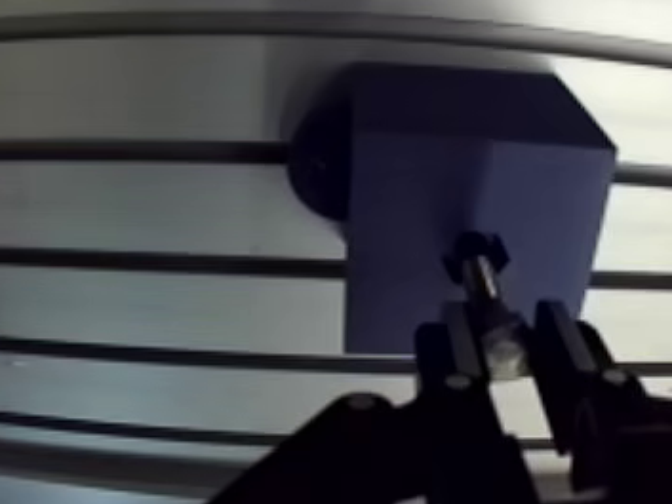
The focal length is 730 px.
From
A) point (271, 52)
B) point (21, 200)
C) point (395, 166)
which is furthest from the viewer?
point (21, 200)

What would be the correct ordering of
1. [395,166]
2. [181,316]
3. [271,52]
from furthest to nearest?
[181,316], [271,52], [395,166]

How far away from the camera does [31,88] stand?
0.26m

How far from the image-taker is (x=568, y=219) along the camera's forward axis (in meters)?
0.20

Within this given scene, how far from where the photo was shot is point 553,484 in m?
0.36

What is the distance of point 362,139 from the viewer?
194mm

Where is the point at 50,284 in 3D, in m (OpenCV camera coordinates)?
(-0.126, 0.014, 0.304)

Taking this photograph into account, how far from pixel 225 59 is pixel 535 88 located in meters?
0.11

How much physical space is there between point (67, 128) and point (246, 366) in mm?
132

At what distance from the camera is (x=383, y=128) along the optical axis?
0.20 meters

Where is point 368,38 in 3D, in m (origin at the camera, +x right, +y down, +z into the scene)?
(0.011, -0.074, 0.248)

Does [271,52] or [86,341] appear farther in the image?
[86,341]

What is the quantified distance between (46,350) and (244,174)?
138 mm

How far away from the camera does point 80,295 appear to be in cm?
30.7

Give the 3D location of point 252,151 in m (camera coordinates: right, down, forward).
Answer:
(-0.032, -0.039, 0.278)

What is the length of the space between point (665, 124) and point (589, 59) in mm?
42

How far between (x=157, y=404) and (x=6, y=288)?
3.56 inches

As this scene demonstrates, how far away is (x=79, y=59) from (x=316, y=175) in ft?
0.33

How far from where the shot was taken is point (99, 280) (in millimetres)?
302

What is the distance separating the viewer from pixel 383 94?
222 mm

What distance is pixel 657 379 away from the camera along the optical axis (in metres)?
0.33

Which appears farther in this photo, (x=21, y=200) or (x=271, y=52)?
(x=21, y=200)

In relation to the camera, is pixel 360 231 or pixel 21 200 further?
pixel 21 200
